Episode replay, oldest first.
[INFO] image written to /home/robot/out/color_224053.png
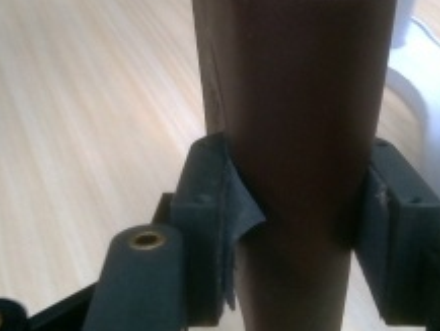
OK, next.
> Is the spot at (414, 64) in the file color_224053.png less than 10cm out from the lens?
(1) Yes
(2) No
(2) No
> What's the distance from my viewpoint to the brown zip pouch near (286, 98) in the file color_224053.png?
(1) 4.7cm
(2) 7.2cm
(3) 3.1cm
(2) 7.2cm
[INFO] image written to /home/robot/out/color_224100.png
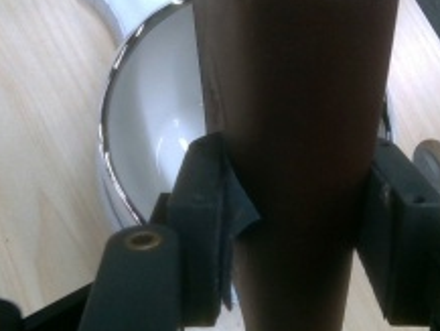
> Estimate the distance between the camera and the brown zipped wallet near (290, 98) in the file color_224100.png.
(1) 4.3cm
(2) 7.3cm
(2) 7.3cm
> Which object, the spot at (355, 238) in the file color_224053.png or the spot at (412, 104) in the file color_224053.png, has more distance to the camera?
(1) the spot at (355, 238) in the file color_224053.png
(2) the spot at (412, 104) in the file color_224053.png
(2) the spot at (412, 104) in the file color_224053.png
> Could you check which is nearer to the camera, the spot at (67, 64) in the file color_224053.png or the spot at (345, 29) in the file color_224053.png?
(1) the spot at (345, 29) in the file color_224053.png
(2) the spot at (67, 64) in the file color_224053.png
(1) the spot at (345, 29) in the file color_224053.png
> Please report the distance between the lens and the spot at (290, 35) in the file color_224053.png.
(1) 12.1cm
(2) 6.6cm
(2) 6.6cm
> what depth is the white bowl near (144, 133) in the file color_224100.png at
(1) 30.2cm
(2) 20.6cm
(2) 20.6cm
